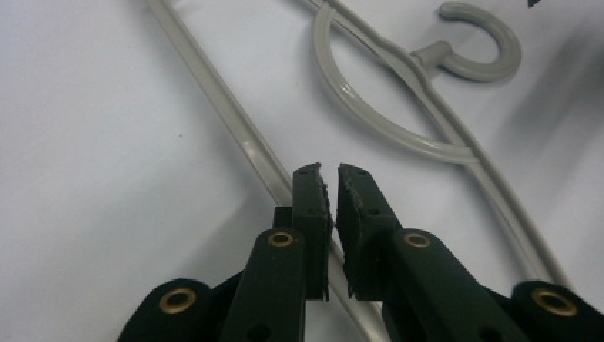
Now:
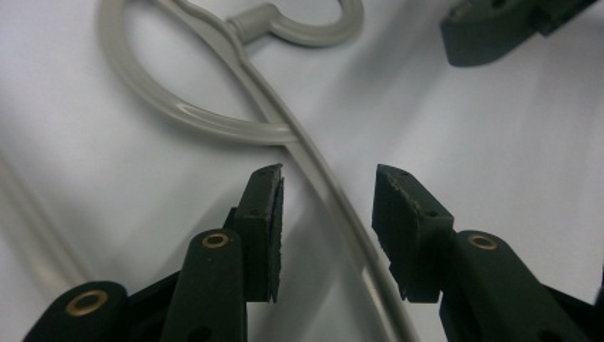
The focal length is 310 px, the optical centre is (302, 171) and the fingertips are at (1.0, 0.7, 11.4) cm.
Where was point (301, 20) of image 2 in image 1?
[468, 57]
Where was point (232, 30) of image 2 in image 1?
[418, 62]
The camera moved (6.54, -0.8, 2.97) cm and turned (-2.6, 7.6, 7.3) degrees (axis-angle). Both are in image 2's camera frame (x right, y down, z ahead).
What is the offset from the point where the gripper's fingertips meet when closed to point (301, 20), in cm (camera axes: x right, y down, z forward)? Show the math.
In image 1: (468, 57)
Lens distortion: small
Corrected for the turn = (468, 57) rotated by (2.6, -7.6, -7.3) degrees = (405, 31)
Disparity in x = 405 − 301 = 104 px
Pixels from centre = 405 − 302 = 103 px
Depth = (focal length × move right − pixels from centre × move ahead) ÷ disparity = (310 × 6.54 − 103 × 2.97) ÷ 104 = (2027.4 − 305.91) ÷ 104 = 1721.49 ÷ 104 = 16.6 cm
Right of the camera = (x − centre x) × depth ÷ focal length = (301 − 302) × 16.6 ÷ 310 = -0.1 cm
Down from the camera = (y − centre y) × depth ÷ focal length = (20 − 171) × 16.6 ÷ 310 = -8.1 cm
Offset = (right, down, depth) − fingertips = (-0.1, -8.1, 16.6) − (1.0, 0.7, 11.4) = (-1.1, -8.8, 5.2) cm
Is that point where the fingertips would close? no
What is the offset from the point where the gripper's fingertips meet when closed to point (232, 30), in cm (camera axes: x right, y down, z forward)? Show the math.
In image 1: (418, 62)
Lens distortion: small
Corrected for the turn = (418, 62) rotated by (2.6, -7.6, -7.3) degrees = (360, 39)
Disparity in x = 360 − 232 = 128 px
Pixels from centre = 360 − 302 = 58 px
Depth = (focal length × move right − pixels from centre × move ahead) ÷ disparity = (310 × 6.54 − 58 × 2.97) ÷ 128 = (2027.4 − 172.26) ÷ 128 = 1855.14 ÷ 128 = 14.5 cm
Right of the camera = (x − centre x) × depth ÷ focal length = (232 − 302) × 14.5 ÷ 310 = -3.3 cm
Down from the camera = (y − centre y) × depth ÷ focal length = (30 − 171) × 14.5 ÷ 310 = -6.6 cm
Offset = (right, down, depth) − fingertips = (-3.3, -6.6, 14.5) − (1.0, 0.7, 11.4) = (-4.3, -7.3, 3.1) cm
Is that point where the fingertips would close? no
